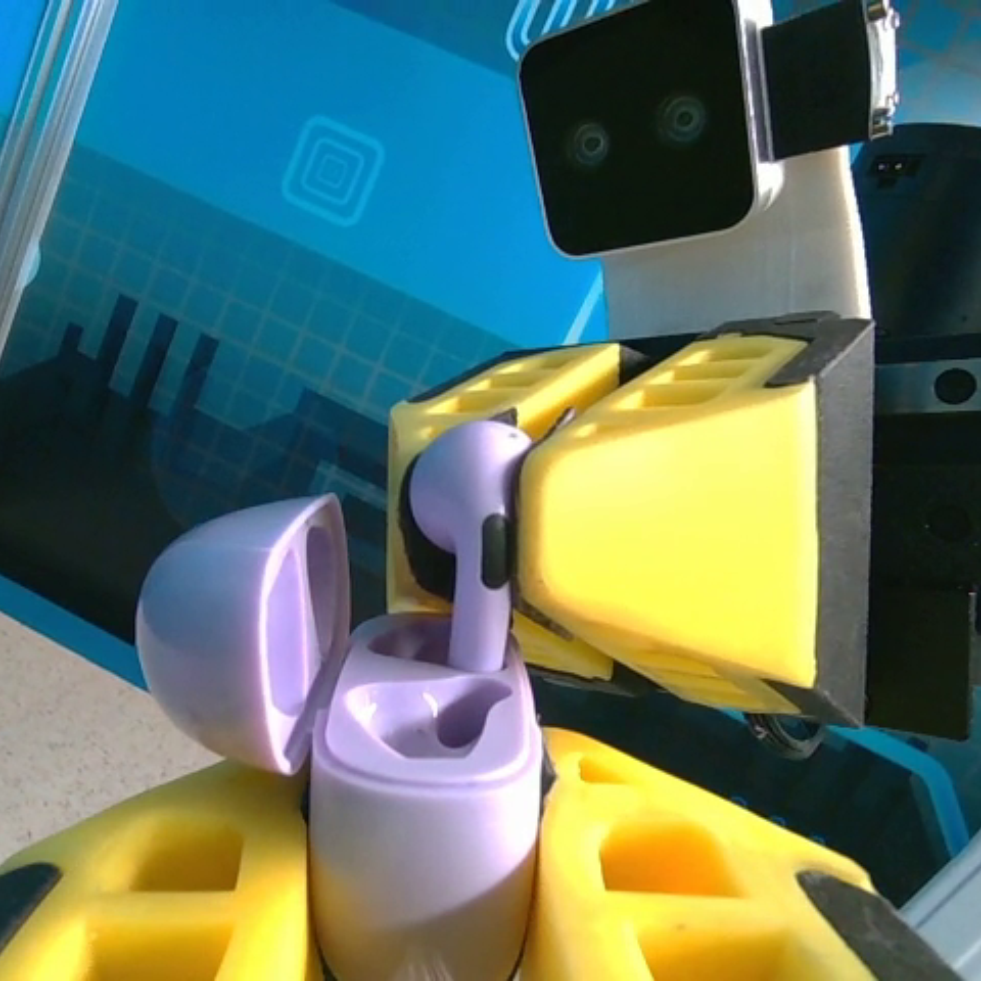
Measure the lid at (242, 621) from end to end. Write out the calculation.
Real span ≈ 2.5 cm
Edge pixels: (204, 744), (280, 500)
Span in pixels = √((280 - 204)² + (744 - 500)²) = 256 px
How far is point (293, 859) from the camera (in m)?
0.064
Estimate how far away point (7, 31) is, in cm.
64.8
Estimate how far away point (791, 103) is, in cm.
13.8
